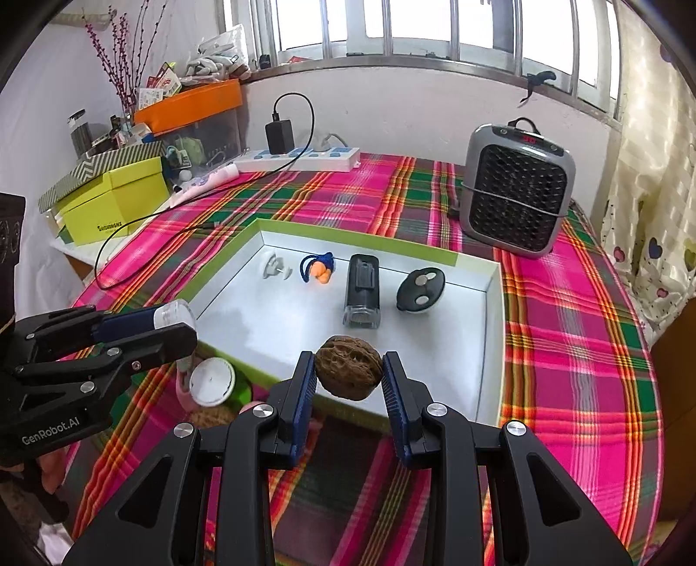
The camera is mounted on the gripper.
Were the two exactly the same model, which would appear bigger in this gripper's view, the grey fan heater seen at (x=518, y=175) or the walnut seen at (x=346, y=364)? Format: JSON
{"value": "the walnut"}
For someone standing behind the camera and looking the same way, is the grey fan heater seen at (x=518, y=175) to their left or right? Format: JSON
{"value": "right"}
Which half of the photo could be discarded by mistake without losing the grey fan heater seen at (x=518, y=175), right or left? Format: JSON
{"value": "left"}
